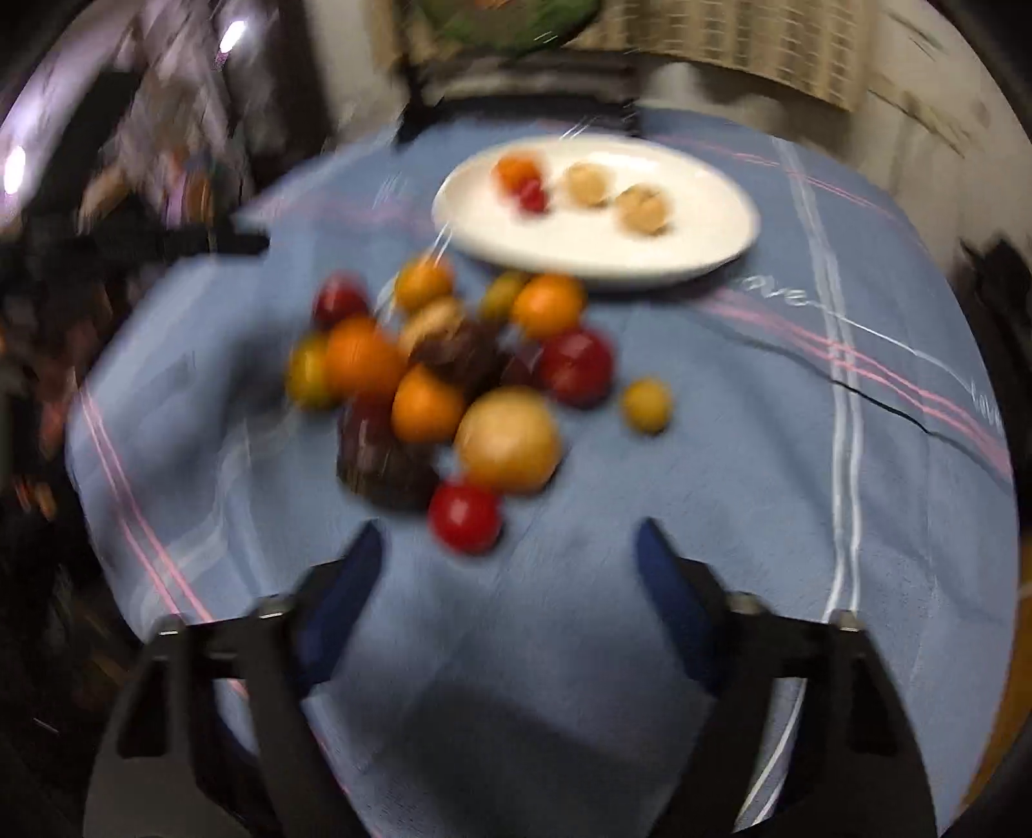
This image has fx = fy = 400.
1. Looking at the red fruit located at 464,513, how wide is it (centimetres)? Roughly is fine. Say it as you would aloud.
three centimetres
2. Looking at the bigger yellow fruit located at 507,440, how wide is it (centimetres)? Roughly is fine. Say it as you would aloud.
four centimetres
3. In terms of depth, which comes first from the camera: the red fruit located at 464,513 or the white plate located at 714,222?
the red fruit
4. What distance is the small yellow fruit located at 646,403 from the camera at (centimetres)? Roughly is fine. Say it as you would aloud.
seventeen centimetres
5. How far off is the bigger yellow fruit located at 507,440 from whoever took this picture (centimetres)? Roughly is fine. Say it as you would aloud.
sixteen centimetres
